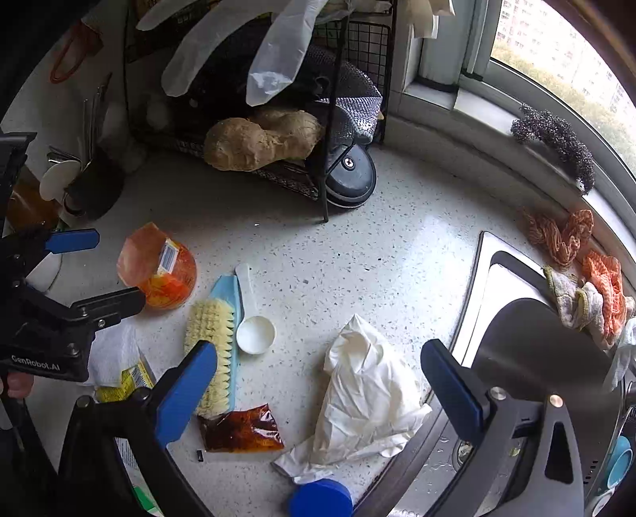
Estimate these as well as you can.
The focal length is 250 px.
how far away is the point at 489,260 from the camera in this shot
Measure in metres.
0.190
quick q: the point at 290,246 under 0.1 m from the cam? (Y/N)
N
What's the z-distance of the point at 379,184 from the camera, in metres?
0.238
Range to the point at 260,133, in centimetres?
15.5
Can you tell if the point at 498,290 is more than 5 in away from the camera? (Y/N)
Y
